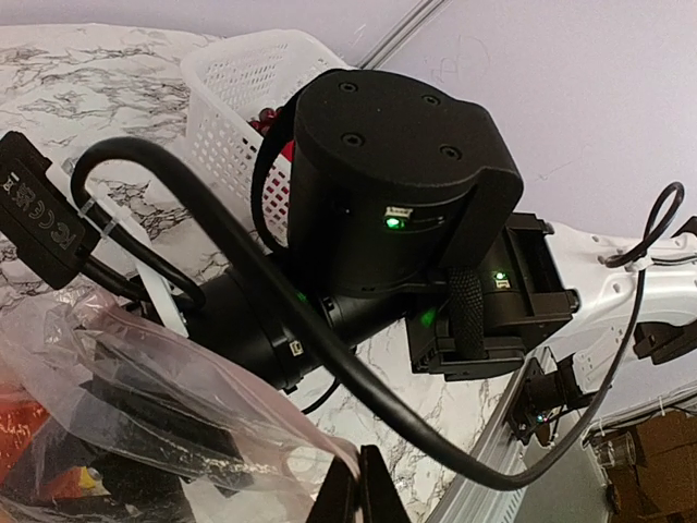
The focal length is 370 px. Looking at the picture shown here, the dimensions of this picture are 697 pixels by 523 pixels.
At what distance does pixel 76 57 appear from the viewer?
28.4 centimetres

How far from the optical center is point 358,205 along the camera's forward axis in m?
0.094

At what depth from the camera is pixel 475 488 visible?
385mm

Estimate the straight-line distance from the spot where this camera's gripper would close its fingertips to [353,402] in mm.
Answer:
255

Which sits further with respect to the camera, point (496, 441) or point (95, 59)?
point (496, 441)

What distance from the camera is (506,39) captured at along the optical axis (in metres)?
0.615

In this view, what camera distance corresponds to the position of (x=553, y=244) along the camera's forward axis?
0.587 ft

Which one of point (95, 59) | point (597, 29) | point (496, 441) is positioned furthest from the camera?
point (597, 29)

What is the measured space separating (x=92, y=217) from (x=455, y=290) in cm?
12.9

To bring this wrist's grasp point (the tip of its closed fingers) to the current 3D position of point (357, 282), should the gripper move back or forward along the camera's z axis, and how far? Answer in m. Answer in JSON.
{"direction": "forward", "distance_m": 0.038}

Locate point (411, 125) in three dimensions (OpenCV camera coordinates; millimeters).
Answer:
(16, -40, 97)

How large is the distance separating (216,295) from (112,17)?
1.602 ft

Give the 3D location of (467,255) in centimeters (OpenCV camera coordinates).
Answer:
(4.2, -0.5, 13.2)

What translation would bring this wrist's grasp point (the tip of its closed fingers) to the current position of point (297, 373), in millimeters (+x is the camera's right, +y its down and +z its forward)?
(-24, -11, 51)

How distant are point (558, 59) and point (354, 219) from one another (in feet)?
2.409

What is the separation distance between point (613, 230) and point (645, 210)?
7.8 centimetres

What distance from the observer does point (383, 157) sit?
89 millimetres

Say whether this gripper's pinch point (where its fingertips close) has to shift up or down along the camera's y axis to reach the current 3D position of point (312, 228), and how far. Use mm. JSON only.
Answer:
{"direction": "up", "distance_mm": 66}

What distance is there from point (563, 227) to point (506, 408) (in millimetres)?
421

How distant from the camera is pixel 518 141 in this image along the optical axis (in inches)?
26.25

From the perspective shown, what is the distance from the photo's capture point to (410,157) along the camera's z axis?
91 millimetres

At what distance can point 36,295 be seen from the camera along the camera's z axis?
190mm

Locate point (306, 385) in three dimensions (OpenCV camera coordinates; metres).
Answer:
(-0.043, 0.103, 0.313)

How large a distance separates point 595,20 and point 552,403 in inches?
28.29

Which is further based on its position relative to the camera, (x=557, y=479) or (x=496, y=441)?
(x=557, y=479)

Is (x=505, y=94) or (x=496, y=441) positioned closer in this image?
(x=496, y=441)

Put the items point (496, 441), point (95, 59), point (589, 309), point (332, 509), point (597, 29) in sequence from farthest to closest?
1. point (597, 29)
2. point (496, 441)
3. point (95, 59)
4. point (589, 309)
5. point (332, 509)
